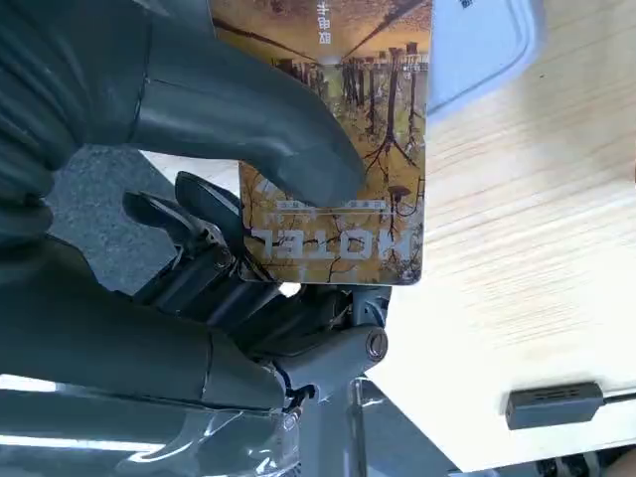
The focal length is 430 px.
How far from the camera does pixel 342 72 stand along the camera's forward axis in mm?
118

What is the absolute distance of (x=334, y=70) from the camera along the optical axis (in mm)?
118

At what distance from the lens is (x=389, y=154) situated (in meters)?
0.122

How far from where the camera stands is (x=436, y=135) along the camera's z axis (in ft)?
0.624

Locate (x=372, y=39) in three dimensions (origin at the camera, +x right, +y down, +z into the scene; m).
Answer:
(0.015, -0.053, 0.114)

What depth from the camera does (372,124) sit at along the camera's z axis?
0.396 feet

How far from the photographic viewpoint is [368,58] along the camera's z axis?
11.6cm

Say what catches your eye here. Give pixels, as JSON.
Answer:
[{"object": "card", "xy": [366, 148]}]

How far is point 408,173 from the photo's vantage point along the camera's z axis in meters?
0.123

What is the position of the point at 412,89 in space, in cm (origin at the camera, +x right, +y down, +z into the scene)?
(2.6, -4.1, 11.7)

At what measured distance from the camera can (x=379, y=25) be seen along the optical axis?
0.113 metres
